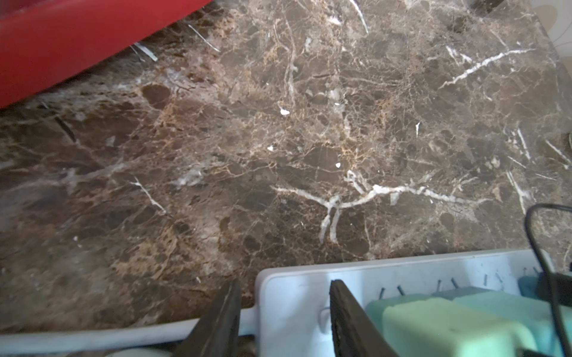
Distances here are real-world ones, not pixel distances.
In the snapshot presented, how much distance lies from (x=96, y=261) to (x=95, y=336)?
0.102 ft

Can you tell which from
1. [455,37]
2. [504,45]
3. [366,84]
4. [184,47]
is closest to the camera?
[184,47]

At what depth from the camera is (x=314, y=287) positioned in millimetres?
102

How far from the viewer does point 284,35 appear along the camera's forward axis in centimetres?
17.3

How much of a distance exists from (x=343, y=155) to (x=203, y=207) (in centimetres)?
11.0

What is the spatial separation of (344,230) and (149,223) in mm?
124

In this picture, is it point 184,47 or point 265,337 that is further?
point 184,47

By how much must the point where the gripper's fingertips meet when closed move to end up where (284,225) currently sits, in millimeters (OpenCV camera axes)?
(1, -21, 38)

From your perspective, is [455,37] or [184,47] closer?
[184,47]

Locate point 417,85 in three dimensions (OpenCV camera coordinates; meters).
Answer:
(0.142, -0.092, 0.212)

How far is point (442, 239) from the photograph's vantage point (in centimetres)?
17.1

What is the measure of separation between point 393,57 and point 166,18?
8.24 inches

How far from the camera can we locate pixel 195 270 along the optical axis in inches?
4.42

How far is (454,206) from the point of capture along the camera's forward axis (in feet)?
0.61

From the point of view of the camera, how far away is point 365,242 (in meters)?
0.15

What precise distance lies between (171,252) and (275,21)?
18.7 cm

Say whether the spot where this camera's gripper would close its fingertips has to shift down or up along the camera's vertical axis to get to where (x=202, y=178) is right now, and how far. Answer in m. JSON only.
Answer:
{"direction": "up", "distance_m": 0.051}

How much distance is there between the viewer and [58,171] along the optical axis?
10.5 centimetres

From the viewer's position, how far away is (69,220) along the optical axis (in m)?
0.10

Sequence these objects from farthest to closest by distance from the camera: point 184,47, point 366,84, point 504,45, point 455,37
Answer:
point 504,45, point 455,37, point 366,84, point 184,47

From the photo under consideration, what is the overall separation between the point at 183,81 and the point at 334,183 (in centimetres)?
12.6

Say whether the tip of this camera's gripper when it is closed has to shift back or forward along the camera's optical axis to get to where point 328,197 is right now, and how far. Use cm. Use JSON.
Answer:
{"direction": "forward", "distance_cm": 5.3}

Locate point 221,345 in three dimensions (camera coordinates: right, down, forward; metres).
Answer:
(-0.022, 0.055, 0.070)

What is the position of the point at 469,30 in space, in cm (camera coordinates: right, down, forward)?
(25.8, -19.2, 27.6)

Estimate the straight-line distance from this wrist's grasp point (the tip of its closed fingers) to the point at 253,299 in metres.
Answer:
0.03

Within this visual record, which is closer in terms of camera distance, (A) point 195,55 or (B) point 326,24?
(A) point 195,55

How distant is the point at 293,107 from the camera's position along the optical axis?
0.16 meters
